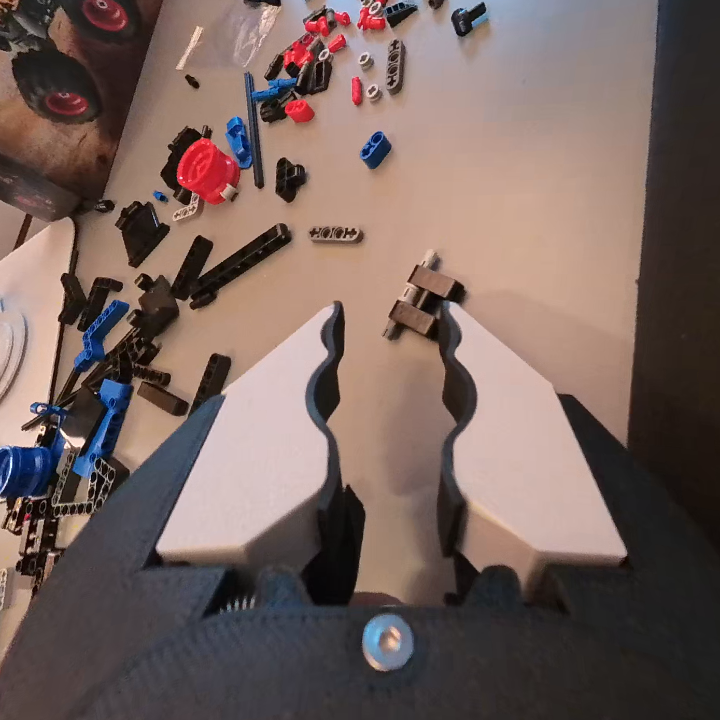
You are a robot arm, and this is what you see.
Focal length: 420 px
Question: From this vantage point, how far off is the spot at pixel (393,481)? (in mm)
Answer: 157

Question: Tell me the distance from the viewpoint to the spot at pixel (282,693). (in mm)
Answer: 47

Question: What's the depth of the spot at pixel (604,33) in this frame? (in mm)
Answer: 151

Question: How far would I have to move to get from the spot at pixel (321,342) to the spot at pixel (95,399) in a straight line? (in mm)
Answer: 210

Question: Depth estimate for the spot at pixel (645,221), please. (in mm)
Answer: 122

